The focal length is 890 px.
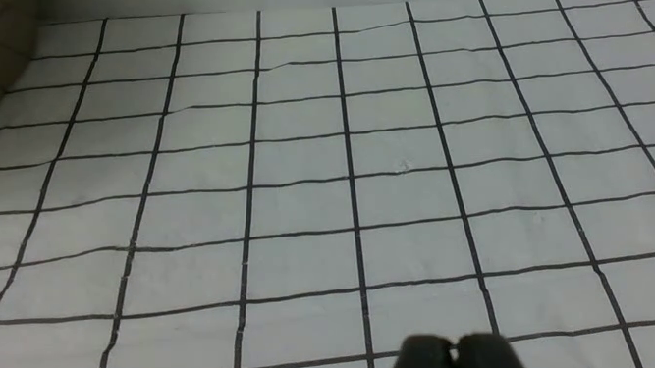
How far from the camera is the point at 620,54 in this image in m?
0.51

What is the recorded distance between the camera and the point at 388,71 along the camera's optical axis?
51.6 cm

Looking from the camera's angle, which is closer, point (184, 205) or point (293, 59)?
point (184, 205)

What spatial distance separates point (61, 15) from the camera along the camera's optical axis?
0.60 m

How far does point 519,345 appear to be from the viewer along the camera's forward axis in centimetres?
32.8

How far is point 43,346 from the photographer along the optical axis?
35.4 centimetres

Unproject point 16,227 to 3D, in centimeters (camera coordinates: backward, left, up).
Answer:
(-42.0, 13.9, -1.9)

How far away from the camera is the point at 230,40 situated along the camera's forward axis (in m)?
0.56

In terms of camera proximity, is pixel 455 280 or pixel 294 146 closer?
pixel 455 280

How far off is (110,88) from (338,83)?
5.10 inches

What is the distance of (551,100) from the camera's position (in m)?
0.47

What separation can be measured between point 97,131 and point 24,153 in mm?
37

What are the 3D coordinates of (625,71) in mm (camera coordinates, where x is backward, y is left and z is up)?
(-494, -169, 65)

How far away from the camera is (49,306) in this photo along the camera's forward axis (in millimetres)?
373

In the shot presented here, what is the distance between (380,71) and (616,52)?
5.53 inches

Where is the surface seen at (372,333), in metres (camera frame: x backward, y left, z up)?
(-0.341, -0.017, -0.057)

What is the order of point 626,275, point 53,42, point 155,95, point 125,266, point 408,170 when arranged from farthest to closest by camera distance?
1. point 53,42
2. point 155,95
3. point 408,170
4. point 125,266
5. point 626,275

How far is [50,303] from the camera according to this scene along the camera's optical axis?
1.227 feet

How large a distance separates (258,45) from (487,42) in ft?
0.46

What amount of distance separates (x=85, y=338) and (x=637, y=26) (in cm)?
37.2

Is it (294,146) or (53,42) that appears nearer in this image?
(294,146)

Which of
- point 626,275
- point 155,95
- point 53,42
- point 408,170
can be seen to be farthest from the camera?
point 53,42

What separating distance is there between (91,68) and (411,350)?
0.47 m
